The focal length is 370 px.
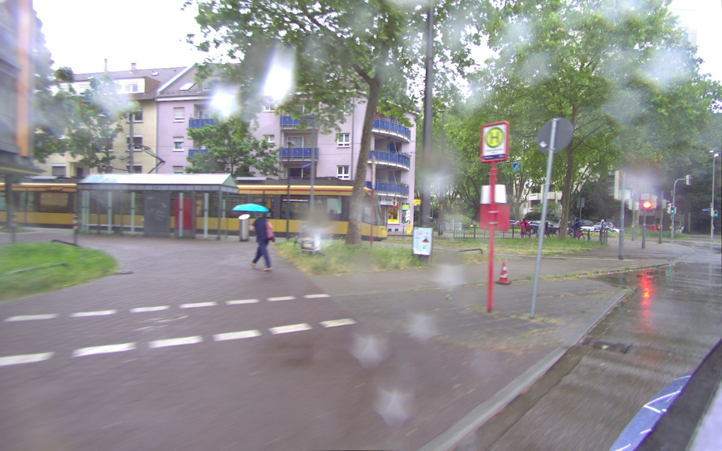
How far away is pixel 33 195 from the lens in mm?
23140

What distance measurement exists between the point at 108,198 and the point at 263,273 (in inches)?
571

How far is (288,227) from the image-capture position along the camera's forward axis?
776 inches

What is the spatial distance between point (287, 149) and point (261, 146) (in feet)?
8.89

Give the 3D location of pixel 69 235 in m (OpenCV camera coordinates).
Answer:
(-14.44, 0.67, 18.82)

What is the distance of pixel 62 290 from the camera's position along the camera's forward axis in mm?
6937

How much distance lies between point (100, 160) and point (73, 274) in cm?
3279

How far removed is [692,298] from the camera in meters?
7.35

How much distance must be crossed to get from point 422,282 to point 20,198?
27.2 m

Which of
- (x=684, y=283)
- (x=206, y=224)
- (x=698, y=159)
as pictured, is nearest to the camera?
(x=684, y=283)

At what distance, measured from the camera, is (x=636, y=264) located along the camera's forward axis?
12403 millimetres

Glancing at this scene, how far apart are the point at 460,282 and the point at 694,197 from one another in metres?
59.9

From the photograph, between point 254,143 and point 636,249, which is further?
point 254,143

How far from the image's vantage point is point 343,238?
15514 millimetres

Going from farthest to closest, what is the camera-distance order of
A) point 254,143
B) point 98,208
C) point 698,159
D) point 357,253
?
point 698,159
point 254,143
point 98,208
point 357,253

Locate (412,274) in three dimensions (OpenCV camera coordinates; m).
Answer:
(1.47, 1.35, 9.70)

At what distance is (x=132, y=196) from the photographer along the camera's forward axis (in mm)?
18686

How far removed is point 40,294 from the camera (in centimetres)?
663

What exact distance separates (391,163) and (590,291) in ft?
89.8

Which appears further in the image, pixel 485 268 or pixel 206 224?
pixel 206 224

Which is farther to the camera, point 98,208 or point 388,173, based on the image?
point 388,173

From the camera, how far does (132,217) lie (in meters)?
18.7

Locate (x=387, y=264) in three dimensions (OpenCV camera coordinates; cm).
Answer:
(91, 122, 1109)
